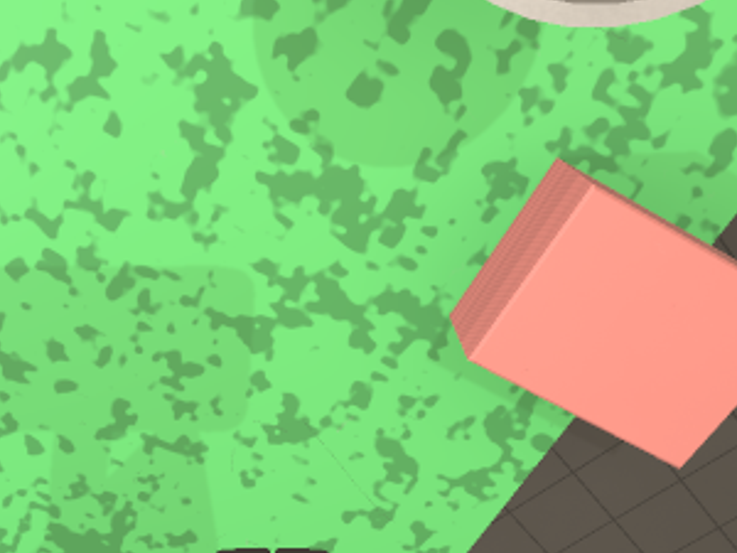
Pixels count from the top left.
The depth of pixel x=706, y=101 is 0.225 meters.
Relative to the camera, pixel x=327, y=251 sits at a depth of 0.230 meters.
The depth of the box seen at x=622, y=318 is 0.210 meters.
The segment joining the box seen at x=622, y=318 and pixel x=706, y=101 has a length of 0.060 meters.
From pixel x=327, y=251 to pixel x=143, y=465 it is 0.091 meters.
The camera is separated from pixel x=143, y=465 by 0.249 meters.
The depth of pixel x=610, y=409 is 0.218 meters.
